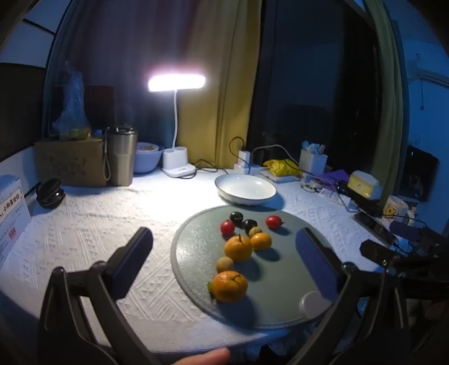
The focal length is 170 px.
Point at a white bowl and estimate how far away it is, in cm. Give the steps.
Location: (237, 188)
Edge pixels: (215, 184), (274, 195)
Size in the image = sqrt((274 - 215)^2 + (195 - 184)^2) = 60 px
True size: about 17.3 cm
Distance from the camera = focal length * true size / size in the image = 170 * 17.3 / 60 = 49.0 cm
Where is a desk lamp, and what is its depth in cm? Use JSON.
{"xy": [175, 162], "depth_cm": 57.1}
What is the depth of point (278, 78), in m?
0.655
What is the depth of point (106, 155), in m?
0.358
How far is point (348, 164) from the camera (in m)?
1.026
